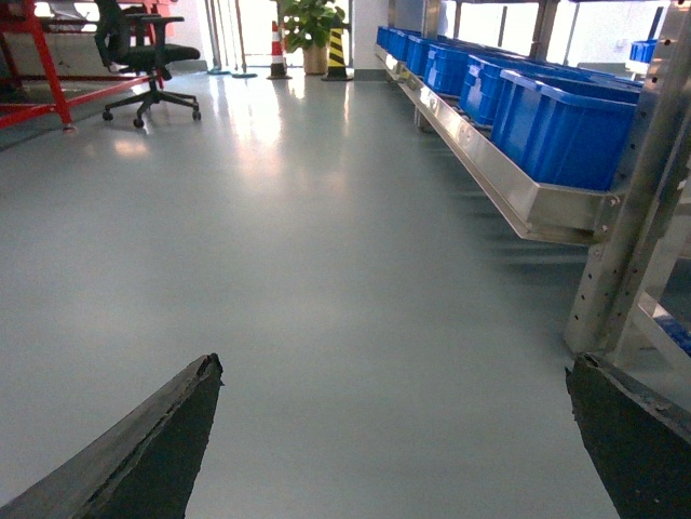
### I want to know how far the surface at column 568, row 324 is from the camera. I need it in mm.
about 926 mm

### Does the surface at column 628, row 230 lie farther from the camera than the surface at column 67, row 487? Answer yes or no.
yes

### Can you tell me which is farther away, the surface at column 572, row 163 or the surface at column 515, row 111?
the surface at column 515, row 111

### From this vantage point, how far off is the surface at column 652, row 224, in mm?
about 720 mm

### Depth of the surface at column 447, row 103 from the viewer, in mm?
about 1408 mm

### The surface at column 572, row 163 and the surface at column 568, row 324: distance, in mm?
about 348 mm

